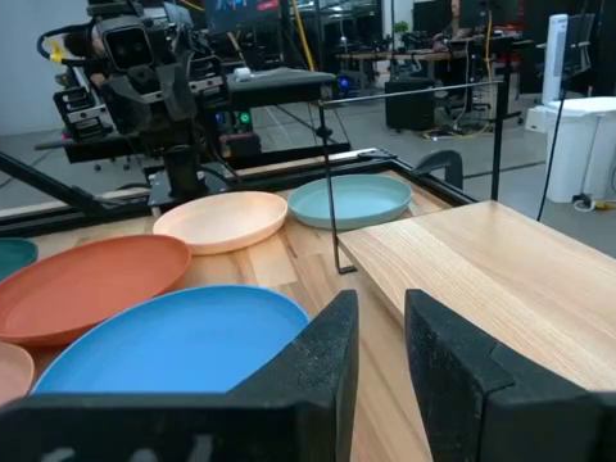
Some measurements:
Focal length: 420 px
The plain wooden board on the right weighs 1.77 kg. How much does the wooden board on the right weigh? 1.77 kg
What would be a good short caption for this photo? Colorful plates on a robot's workbench
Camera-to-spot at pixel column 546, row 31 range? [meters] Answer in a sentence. The depth of the spot at pixel column 546, row 31 is 4.100 m.
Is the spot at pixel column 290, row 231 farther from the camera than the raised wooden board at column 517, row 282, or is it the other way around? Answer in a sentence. Seen from the camera, of the spot at pixel column 290, row 231 and the raised wooden board at column 517, row 282 the further one is the spot at pixel column 290, row 231.
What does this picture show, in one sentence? It shows a gripper's view of a wooden table with colorful round plates and a plain wooden board, with a black robot arm and a cluttered workspace behind.
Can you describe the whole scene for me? Several round plates in blue, rust red, peach, pink and teal sit on a wooden tabletop, with a plain wooden board on the right. Dark gripper fingers reach in from the bottom edge, and a black robot arm stands at the back of the table. Behind it is a workspace with desks, equipment and white bins.
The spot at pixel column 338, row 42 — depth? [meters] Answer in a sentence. The z-distance from the camera to the spot at pixel column 338, row 42 is 4.627 m.
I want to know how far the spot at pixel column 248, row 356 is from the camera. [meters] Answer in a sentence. The range from the camera to the spot at pixel column 248, row 356 is 0.354 m.
